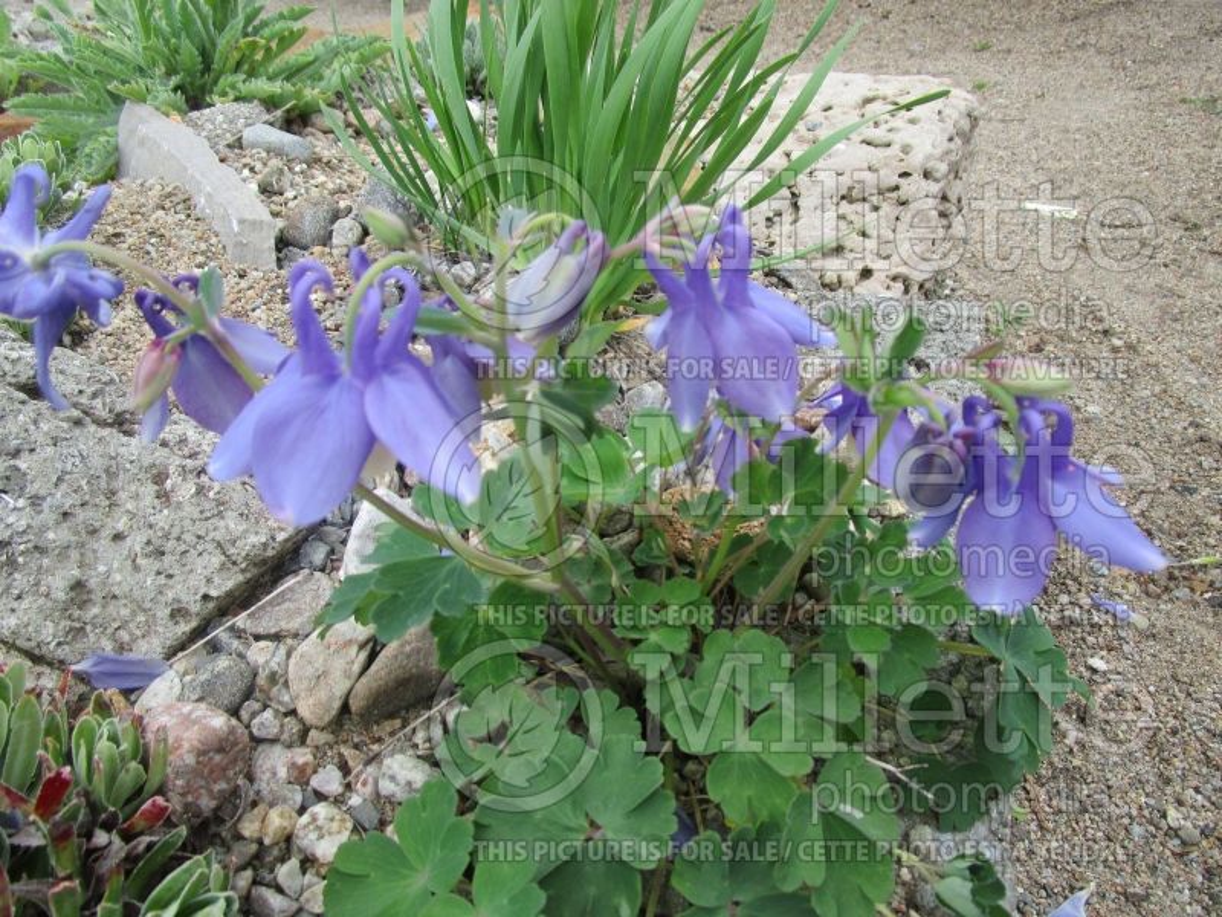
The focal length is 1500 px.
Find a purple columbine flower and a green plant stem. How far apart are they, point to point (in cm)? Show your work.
Purple columbine flower: pixel (345, 411), depth ≈ 33.1 cm
Green plant stem: pixel (164, 291), depth ≈ 35.4 cm
Difference across the image ≈ 5.5 cm
Depth difference = 35.4 - 33.1 = 2.3 cm
Straight-line distance = √(difference across the image² + depth difference²) = √(5.5² + 2.3²) = 6.0 cm
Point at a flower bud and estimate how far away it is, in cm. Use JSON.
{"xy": [555, 285], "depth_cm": 35.2}
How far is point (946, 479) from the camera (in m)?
0.363
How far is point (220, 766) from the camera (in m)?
0.425
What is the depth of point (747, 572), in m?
0.434
